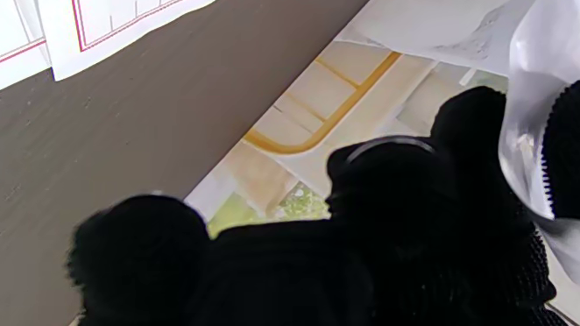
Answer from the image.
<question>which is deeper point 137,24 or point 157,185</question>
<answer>point 157,185</answer>
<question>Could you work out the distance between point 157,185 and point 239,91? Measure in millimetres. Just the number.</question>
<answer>113</answer>
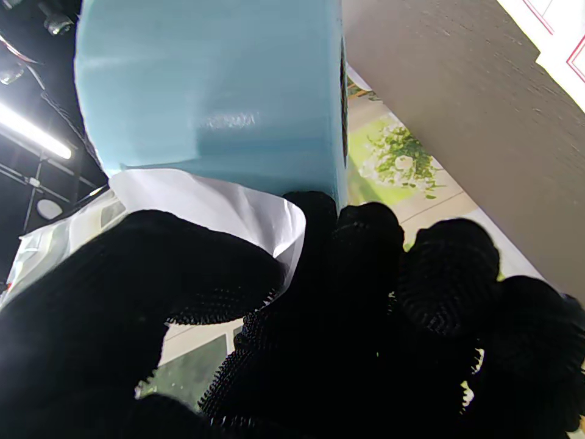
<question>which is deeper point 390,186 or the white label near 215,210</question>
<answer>point 390,186</answer>
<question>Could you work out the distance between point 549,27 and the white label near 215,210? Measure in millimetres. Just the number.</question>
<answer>209</answer>
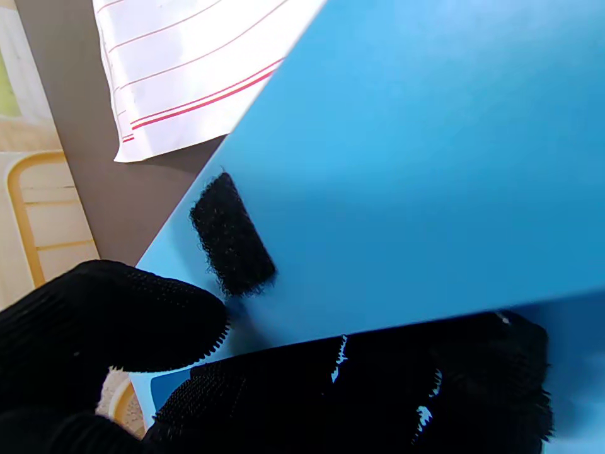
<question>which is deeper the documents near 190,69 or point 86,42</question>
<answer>point 86,42</answer>
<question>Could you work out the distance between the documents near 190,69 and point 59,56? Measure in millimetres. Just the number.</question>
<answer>246</answer>
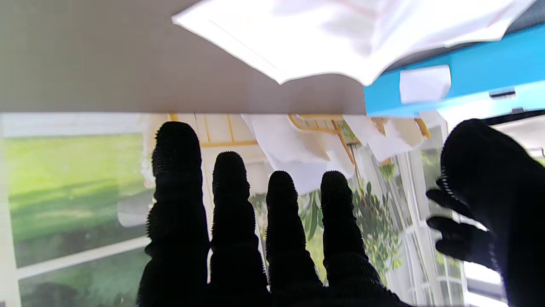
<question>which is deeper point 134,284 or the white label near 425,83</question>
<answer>point 134,284</answer>
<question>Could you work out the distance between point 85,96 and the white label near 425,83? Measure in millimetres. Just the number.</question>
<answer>429</answer>
